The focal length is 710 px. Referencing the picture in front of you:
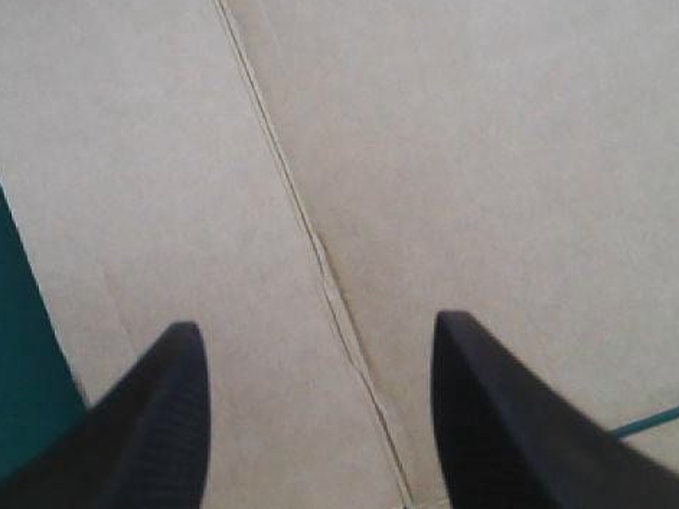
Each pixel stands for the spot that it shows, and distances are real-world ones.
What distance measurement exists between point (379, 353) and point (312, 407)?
3.5 cm

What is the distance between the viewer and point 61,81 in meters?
0.287

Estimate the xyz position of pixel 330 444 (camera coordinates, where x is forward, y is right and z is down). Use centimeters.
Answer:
(29.2, -0.4, 7.5)

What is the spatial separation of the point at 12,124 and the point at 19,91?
0.014 meters

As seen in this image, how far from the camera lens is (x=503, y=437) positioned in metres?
0.086

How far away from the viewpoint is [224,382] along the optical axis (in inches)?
11.53

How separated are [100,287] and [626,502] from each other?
10.07 inches

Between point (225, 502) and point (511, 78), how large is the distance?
7.98 inches

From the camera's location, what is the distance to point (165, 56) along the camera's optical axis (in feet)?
0.929

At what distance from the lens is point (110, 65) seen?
0.935 feet

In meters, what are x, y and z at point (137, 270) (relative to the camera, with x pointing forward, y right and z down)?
(0.291, -0.083, 0.006)

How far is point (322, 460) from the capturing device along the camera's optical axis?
29.3 centimetres

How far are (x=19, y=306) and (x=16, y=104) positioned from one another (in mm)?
84

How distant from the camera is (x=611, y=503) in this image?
7.0cm

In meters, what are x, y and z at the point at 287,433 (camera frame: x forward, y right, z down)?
(0.293, -0.021, 0.071)

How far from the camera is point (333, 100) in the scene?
28.0cm

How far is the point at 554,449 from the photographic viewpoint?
80 mm

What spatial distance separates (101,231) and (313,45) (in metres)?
0.116
